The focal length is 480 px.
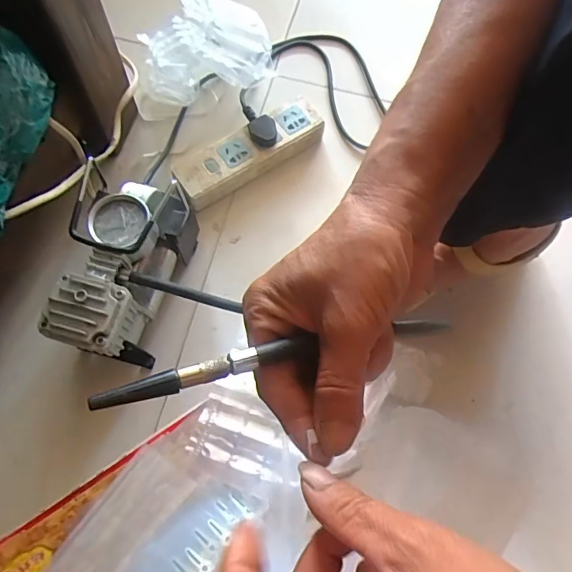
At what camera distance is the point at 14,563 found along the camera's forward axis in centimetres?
45.0

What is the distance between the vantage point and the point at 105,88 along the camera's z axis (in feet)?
1.747

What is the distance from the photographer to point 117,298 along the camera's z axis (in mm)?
412

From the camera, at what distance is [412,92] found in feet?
0.778

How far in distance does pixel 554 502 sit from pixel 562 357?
15.1 cm

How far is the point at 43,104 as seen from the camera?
44.8 cm

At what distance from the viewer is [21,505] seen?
478mm

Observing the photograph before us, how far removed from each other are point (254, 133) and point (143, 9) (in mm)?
485

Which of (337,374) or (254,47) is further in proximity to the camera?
(254,47)

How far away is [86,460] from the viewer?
49.9 cm

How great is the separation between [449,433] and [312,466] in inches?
13.80

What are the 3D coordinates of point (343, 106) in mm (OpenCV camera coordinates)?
(77, -242, 648)

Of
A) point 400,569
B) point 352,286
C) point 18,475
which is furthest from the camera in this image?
point 18,475

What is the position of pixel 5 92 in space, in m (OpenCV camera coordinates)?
(-0.235, -0.162, 0.403)

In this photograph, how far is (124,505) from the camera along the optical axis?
1.493ft

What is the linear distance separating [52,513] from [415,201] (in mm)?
457

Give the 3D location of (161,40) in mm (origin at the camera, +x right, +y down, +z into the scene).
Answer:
(-154, -305, 597)

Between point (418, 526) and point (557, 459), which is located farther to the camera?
point (557, 459)

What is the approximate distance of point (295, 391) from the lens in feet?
0.761

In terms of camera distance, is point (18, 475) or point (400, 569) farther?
point (18, 475)

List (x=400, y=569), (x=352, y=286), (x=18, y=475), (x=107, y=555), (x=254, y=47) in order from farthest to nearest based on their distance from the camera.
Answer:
(x=254, y=47), (x=18, y=475), (x=107, y=555), (x=352, y=286), (x=400, y=569)

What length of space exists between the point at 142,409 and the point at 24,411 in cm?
12.2
